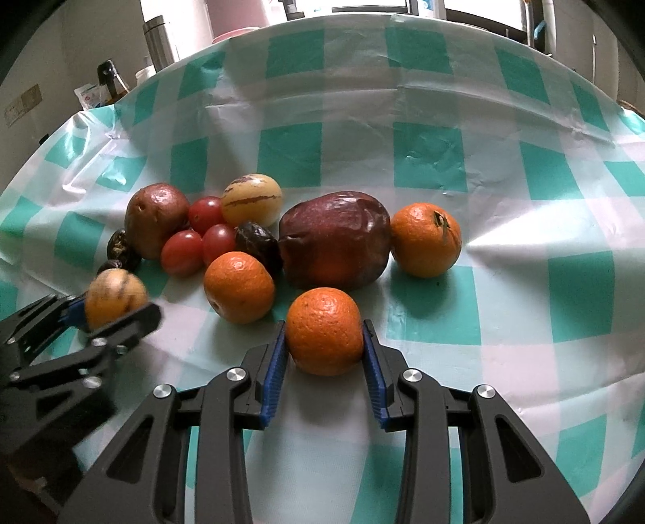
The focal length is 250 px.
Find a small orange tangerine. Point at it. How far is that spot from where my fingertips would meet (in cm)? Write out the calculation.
Where the fingertips would meet: pixel (326, 335), depth ≈ 12.9 cm
Small orange tangerine: pixel (325, 331), depth ≈ 9.5 cm
Forward = object depth - fingertip depth = 9.5 - 12.9 = -3.4 cm
Right of the fingertips ≈ -0.1 cm
Down from the fingertips ≈ -1.2 cm
Straight-line distance = √(forward² + right² + down²) = √((-3.4)² + (-0.1)² + (-1.2)²) = 3.6 cm
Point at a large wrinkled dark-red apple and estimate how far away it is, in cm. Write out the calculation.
Position in the image: (337, 240)
Opposite edges: (278, 241), (390, 241)
Apparent size = 390 - 278 = 112 px
Physical size ≈ 5.7 cm
Distance = focal length × physical size / apparent size = 250 × 5.7 / 112 = 12.7 cm
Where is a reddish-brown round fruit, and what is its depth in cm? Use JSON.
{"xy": [156, 220], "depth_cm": 15.5}
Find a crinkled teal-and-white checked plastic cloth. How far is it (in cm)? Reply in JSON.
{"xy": [435, 161], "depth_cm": 16.1}
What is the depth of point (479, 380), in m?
0.10
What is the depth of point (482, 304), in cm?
12.7
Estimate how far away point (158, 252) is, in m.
0.17
